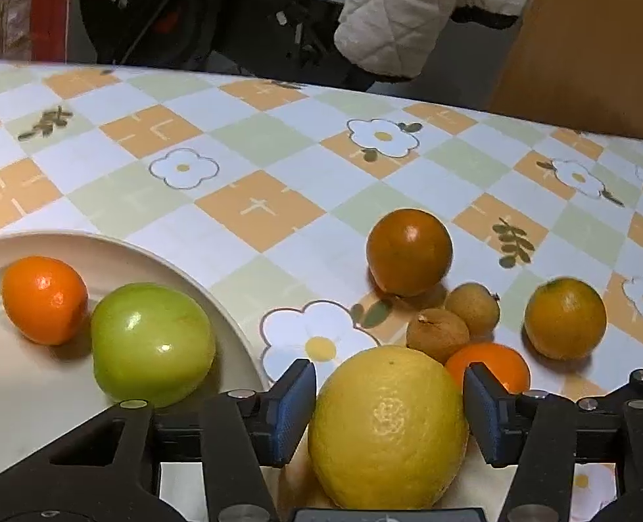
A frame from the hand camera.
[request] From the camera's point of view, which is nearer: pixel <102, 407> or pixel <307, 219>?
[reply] pixel <102, 407>
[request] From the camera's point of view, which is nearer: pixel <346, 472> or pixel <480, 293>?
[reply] pixel <346, 472>
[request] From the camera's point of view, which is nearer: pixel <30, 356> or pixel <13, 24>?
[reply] pixel <30, 356>
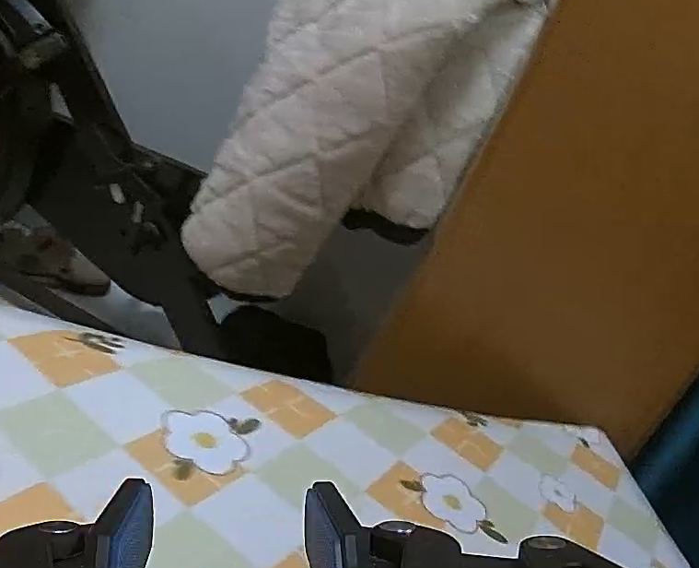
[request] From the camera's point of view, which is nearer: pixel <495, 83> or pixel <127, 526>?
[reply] pixel <127, 526>
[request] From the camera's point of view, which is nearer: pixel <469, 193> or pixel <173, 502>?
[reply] pixel <173, 502>
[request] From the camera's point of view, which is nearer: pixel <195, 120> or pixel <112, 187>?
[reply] pixel <112, 187>
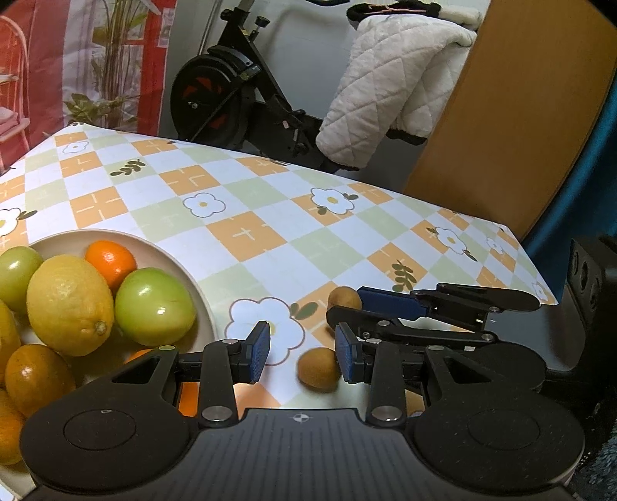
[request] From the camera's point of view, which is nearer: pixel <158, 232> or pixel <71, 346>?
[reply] pixel <71, 346>
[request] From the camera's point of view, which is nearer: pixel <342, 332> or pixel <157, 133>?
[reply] pixel <342, 332>
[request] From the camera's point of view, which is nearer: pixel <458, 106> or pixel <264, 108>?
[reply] pixel <458, 106>
